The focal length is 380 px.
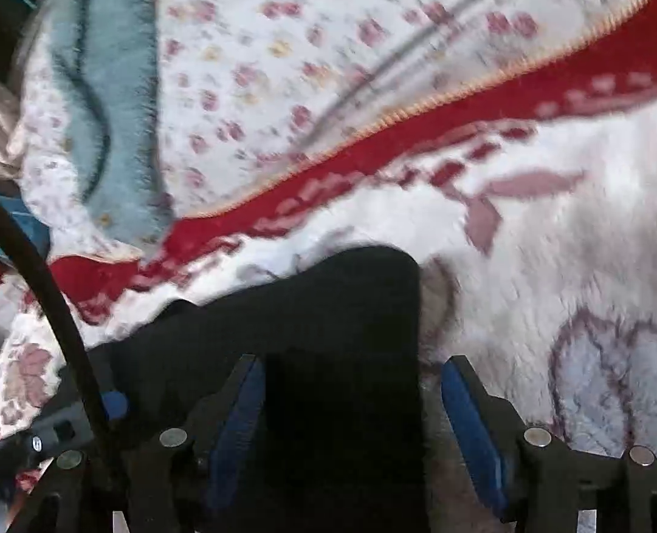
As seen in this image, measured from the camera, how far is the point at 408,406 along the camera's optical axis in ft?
0.43

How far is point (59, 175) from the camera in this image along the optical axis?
67.2 cm

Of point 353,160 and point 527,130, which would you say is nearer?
point 527,130

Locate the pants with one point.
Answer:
[344, 385]

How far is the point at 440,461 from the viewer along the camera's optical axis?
120 millimetres

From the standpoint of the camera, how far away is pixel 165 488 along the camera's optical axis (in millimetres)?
61

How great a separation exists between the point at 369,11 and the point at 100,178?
1.688 ft

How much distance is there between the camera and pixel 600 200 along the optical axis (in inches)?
5.56

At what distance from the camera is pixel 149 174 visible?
489mm

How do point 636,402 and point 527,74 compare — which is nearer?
point 636,402

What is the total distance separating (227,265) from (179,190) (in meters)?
0.23

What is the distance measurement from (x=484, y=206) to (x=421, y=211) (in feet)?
0.13

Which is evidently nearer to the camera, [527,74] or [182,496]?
[182,496]

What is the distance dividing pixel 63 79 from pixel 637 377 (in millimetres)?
745

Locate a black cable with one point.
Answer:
(10,227)

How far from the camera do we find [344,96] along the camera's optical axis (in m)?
0.35

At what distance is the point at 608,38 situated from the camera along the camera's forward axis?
0.707 feet

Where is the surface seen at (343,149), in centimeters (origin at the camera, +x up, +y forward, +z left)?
(12.1, 37.5, -1.4)

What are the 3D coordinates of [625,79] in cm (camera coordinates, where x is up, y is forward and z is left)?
(14.3, 19.0, -22.0)
